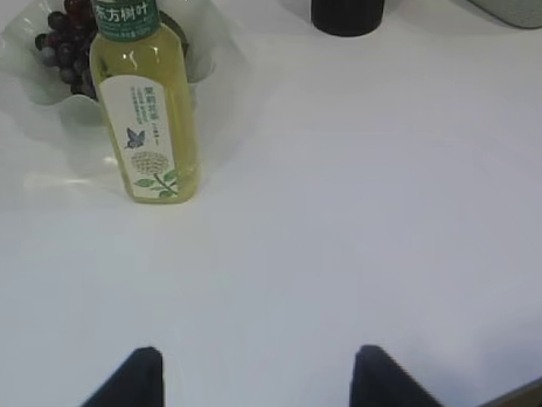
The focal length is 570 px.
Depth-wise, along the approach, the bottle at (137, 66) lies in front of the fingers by 295 mm.
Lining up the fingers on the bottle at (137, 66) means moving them 77 mm to the left and 39 mm up.
